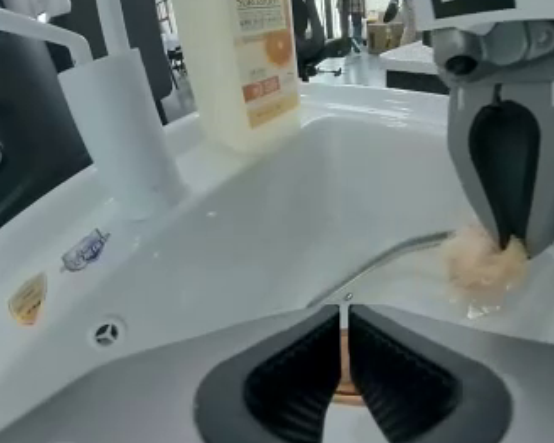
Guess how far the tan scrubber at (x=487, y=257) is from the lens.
12.3 centimeters

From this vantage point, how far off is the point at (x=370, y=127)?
24.6 centimeters

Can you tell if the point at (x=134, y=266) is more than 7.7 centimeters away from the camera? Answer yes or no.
yes

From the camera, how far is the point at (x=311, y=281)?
29.7 centimeters

